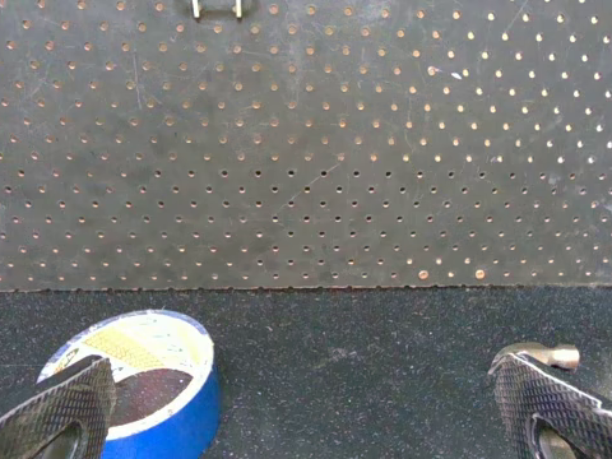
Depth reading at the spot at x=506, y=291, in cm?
36.9 centimeters.

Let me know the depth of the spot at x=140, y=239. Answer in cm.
34.0 centimeters.

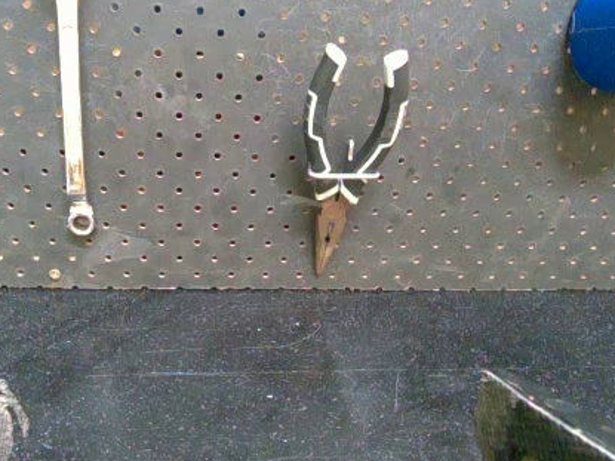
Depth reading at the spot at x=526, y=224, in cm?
39.2 centimeters.

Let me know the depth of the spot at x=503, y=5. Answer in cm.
32.3 centimeters.

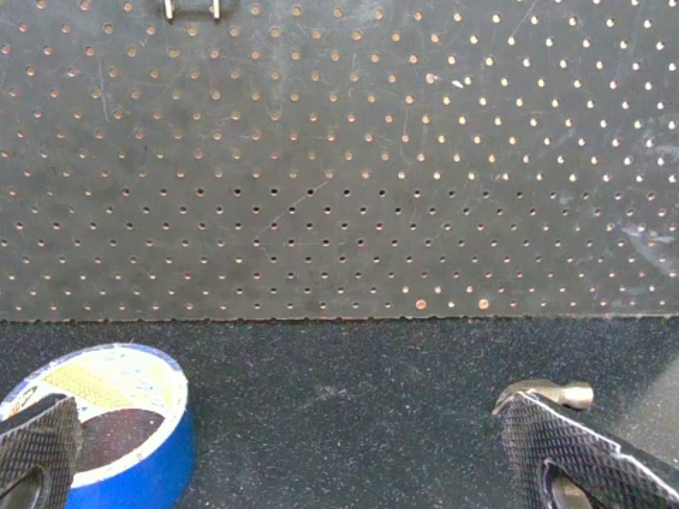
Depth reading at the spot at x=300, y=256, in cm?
34.3 centimeters.

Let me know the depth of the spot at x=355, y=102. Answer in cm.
30.7 centimeters.

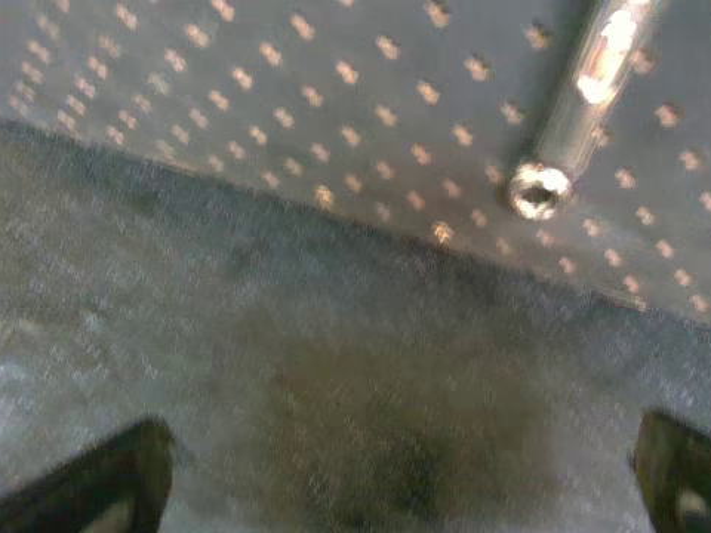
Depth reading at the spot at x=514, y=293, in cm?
19.8 centimeters.

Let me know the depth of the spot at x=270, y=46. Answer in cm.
15.4 centimeters.

